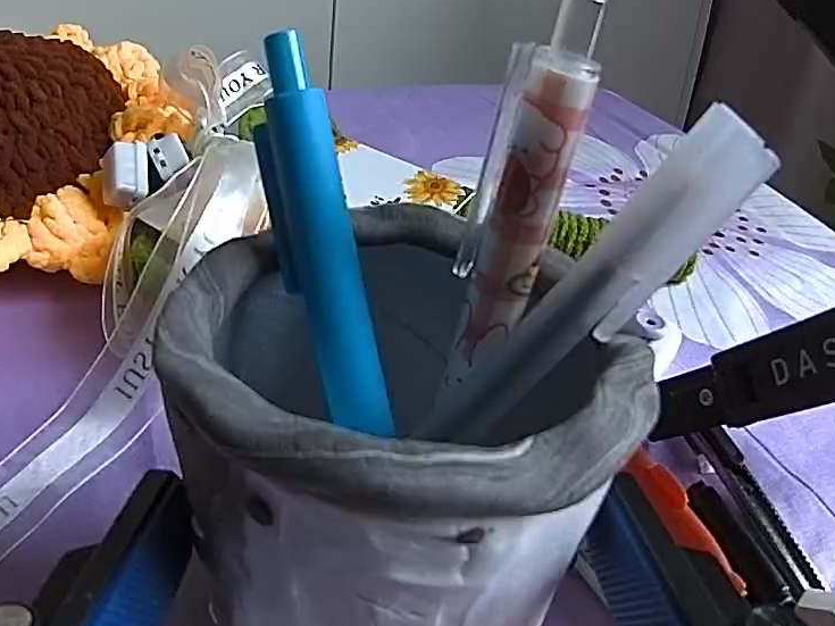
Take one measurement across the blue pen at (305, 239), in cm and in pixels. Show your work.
Physical span: about 1.2 cm
Edges: (276, 246), (352, 230)
Span in pixels = sqrt((352 - 276)^2 + (246 - 230)^2) = 78 px
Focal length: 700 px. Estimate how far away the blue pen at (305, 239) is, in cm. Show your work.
Distance = focal length * physical span / span in pixels = 700 * 1.2 / 78 = 10.8 cm
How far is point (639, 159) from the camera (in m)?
0.425
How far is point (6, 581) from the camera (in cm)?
15.1
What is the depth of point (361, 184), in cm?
28.4
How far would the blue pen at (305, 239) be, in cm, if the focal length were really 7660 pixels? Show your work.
Distance = focal length * physical span / span in pixels = 7660 * 1.2 / 78 = 117.8 cm
